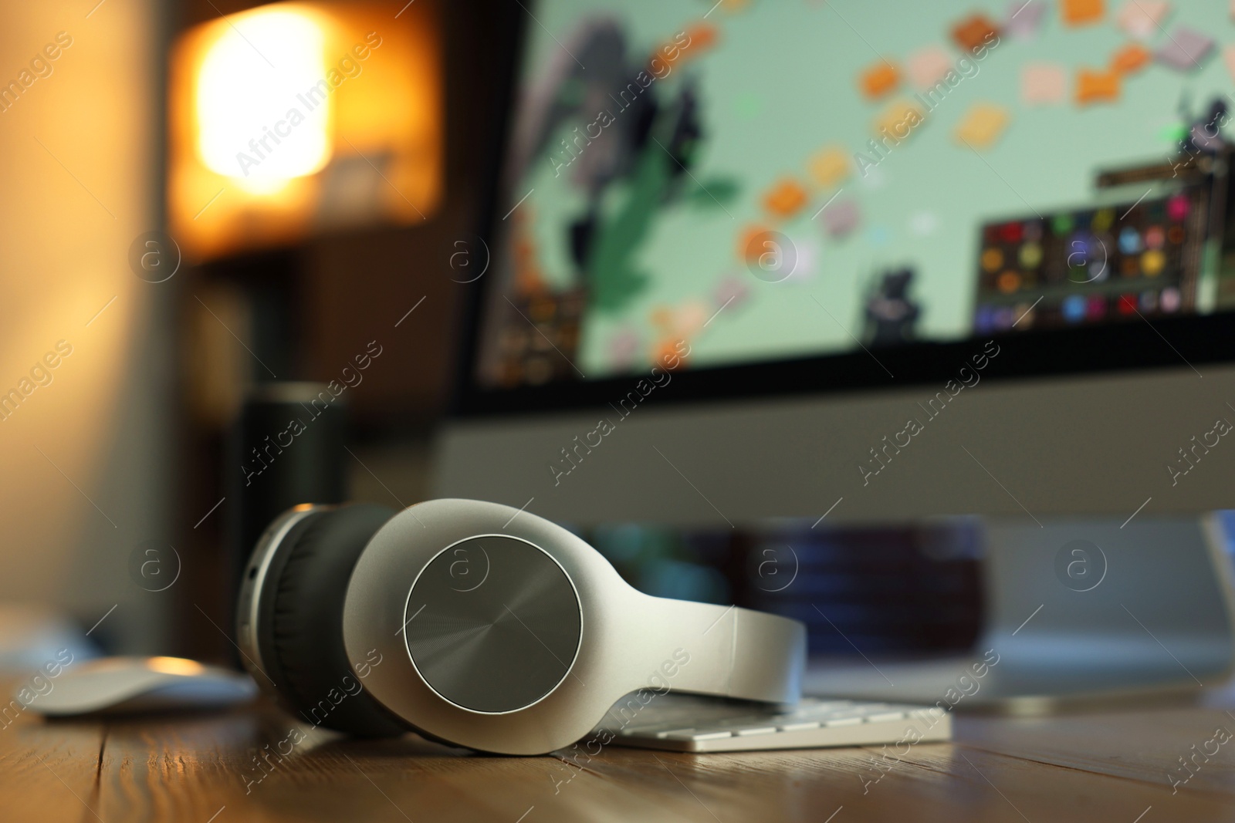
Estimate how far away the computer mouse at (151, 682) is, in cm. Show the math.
Endpoints: (15, 697), (254, 682)
Real size ≈ 12.8 cm
Apparent size = √((254 - 15)² + (697 - 682)²) = 239 px
Focal length ≈ 1070 px
Depth = focal length × real size / apparent size = 1070 × 12.8 / 239 = 57.3 cm
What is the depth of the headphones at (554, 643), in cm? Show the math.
Endpoints: (239, 596), (805, 668)
Real size ≈ 21.9 cm
Apparent size = √((805 - 239)² + (668 - 596)²) = 571 px
Depth = focal length × real size / apparent size = 1070 × 21.9 / 571 = 41.0 cm
